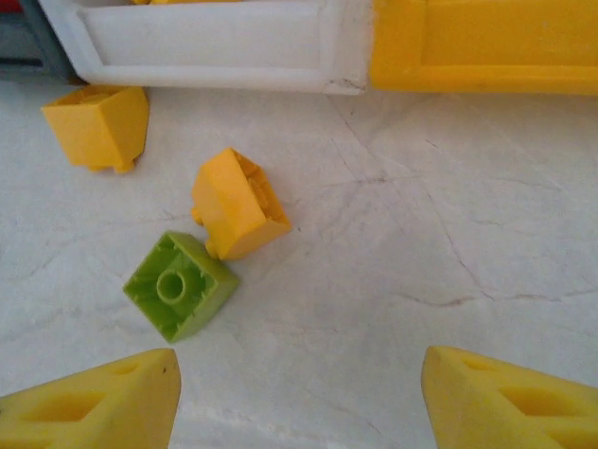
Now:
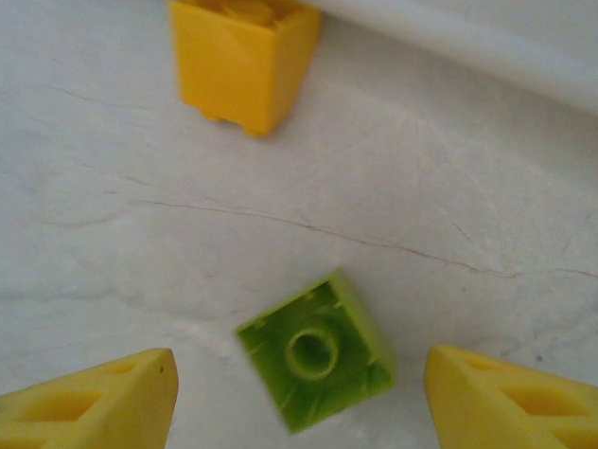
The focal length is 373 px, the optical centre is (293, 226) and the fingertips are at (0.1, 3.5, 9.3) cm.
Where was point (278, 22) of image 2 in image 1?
[105, 99]
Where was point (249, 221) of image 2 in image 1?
[136, 228]
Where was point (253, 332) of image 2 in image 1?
[135, 287]
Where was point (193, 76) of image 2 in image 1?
[70, 145]
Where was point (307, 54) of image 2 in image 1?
[142, 113]
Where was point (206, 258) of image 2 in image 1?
[116, 263]
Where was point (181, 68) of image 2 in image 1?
[62, 143]
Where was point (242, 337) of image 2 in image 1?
[127, 291]
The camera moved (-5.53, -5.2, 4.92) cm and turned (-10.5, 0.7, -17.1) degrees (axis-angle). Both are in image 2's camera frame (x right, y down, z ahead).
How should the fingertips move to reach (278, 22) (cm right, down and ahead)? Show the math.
Same point in image 1: (105, 99)
Lens distortion: small
With the camera's turn undone = (105, 99) rotated by (10.5, -0.7, 17.1) degrees = (142, -42)
Disparity in x = 142 - 278 = -136 px
Pixels from centre = 142 - 293 = -151 px
Depth = (focal length * move right - pixels from centre * move ahead) / disparity = (373 * (-5.53) - (-151) * 4.92) / (-136) = (-2062.69 - (-742.92)) / (-136) = -1319.77 / (-136) = 9.7 cm
Right of the camera = (x - centre x) * depth / focal length = (278 - 293) * 9.7 / 373 = -0.4 cm
Down from the camera = (y - centre y) * depth / focal length = (22 - 226) * 9.7 / 373 = -5.3 cm
From the fingertips = (right, down, depth) - fingertips = (-0.4, -5.3, 9.7) - (0.1, 3.5, 9.3) = (-0.5, -8.8, 0.4) cm
Between the fingers? no
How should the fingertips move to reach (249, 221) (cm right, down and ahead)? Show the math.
Same point in image 1: (136, 228)
Lens distortion: small
With the camera's turn undone = (136, 228) rotated by (10.5, -0.7, 17.1) degrees = (143, 111)
Disparity in y = 111 - 221 = -110 px
Pixels from centre = 111 - 226 = -115 px
Depth = (focal length * move down - pixels from centre * move ahead) / disparity = (373 * (-5.2) - (-115) * 4.92) / (-110) = (-1939.6 - (-565.8)) / (-110) = -1373.8 / (-110) = 12.5 cm
Right of the camera = (x - centre x) * depth / focal length = (249 - 293) * 12.5 / 373 = -1.5 cm
Down from the camera = (y - centre y) * depth / focal length = (221 - 226) * 12.5 / 373 = -0.2 cm
From the fingertips = (right, down, depth) - fingertips = (-1.5, -0.2, 12.5) - (0.1, 3.5, 9.3) = (-1.6, -3.7, 3.2) cm
Between the fingers? no
